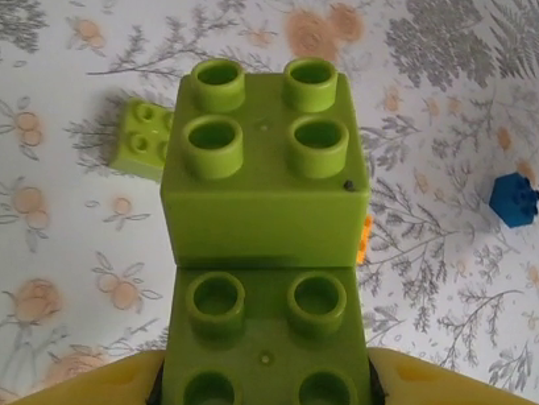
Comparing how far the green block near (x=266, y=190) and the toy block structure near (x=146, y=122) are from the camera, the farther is the toy block structure.
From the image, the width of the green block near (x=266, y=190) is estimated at 3 cm.
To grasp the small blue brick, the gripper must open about 4 cm.
